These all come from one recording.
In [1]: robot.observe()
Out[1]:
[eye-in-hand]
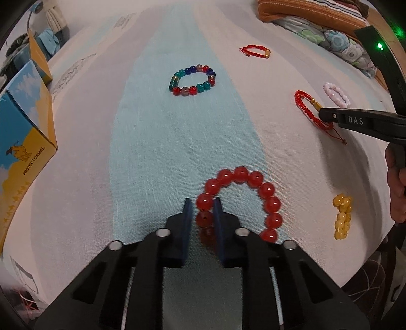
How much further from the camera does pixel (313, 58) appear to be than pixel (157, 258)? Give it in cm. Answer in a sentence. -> Relative to the camera, pixel (313, 58) is deeper than pixel (157, 258) by 22.2 cm.
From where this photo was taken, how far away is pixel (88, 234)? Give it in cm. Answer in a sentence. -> The estimated depth of pixel (88, 234) from the camera is 10.2 cm.
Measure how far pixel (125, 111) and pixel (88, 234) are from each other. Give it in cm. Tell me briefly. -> From pixel (125, 111) to pixel (88, 234) it is 13.7 cm.
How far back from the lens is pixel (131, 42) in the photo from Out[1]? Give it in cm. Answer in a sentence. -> The distance from the camera to pixel (131, 42) in the photo from Out[1] comes out to 29.7 cm.
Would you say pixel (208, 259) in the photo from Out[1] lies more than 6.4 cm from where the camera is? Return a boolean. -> True
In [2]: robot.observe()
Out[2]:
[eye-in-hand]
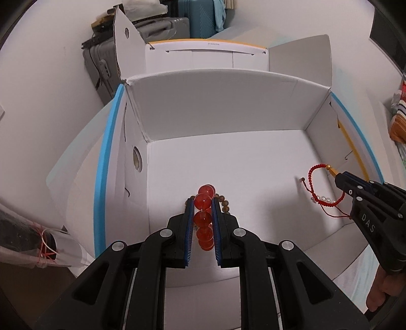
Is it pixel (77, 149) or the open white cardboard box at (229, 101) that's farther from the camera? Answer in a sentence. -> Of pixel (77, 149) and the open white cardboard box at (229, 101), the more remote from the camera is pixel (77, 149).
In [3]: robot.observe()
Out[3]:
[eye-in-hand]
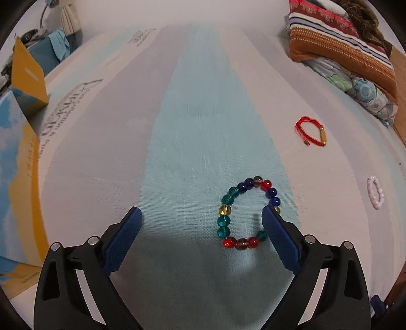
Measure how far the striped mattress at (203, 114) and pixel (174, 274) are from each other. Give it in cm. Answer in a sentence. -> As the crow flies, the striped mattress at (203, 114) to pixel (174, 274) is 18.5 cm.
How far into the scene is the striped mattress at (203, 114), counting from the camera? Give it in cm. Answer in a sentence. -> Looking through the camera, the striped mattress at (203, 114) is about 20.1 cm away.
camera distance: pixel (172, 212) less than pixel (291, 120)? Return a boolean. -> True
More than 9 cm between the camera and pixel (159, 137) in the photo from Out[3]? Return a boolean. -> True
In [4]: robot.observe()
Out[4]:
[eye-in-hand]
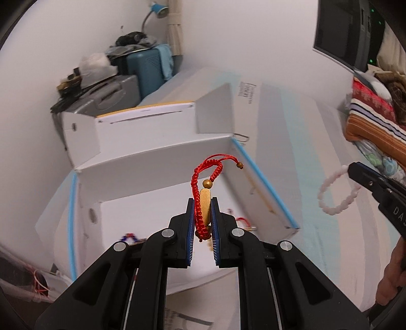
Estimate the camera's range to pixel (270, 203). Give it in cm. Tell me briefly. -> The picture puts pixel (270, 203) at a depth of 24.7 cm.
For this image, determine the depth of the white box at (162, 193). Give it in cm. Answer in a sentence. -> Measured from the camera, the white box at (162, 193) is 35.4 cm away.
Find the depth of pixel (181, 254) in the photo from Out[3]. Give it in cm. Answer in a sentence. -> Measured from the camera, pixel (181, 254) in the photo from Out[3] is 10.7 cm away.
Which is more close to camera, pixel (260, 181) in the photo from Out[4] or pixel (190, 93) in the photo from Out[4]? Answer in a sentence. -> Comparing pixel (260, 181) in the photo from Out[4] and pixel (190, 93) in the photo from Out[4], the smaller distance from the camera belongs to pixel (260, 181) in the photo from Out[4].
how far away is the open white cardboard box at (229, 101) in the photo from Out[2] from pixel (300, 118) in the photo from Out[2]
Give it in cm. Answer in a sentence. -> The estimated distance from the open white cardboard box at (229, 101) in the photo from Out[2] to pixel (300, 118) in the photo from Out[2] is 16.2 cm.
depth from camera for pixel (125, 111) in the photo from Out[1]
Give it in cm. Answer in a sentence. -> The distance from the camera to pixel (125, 111) in the photo from Out[1] comes out to 15.8 cm.
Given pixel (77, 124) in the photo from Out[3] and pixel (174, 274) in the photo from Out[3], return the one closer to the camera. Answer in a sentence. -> Of pixel (77, 124) in the photo from Out[3] and pixel (174, 274) in the photo from Out[3], nearest the camera position is pixel (174, 274) in the photo from Out[3].
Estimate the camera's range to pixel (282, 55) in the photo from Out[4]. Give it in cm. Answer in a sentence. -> The picture puts pixel (282, 55) in the photo from Out[4] at a depth of 77.7 cm.
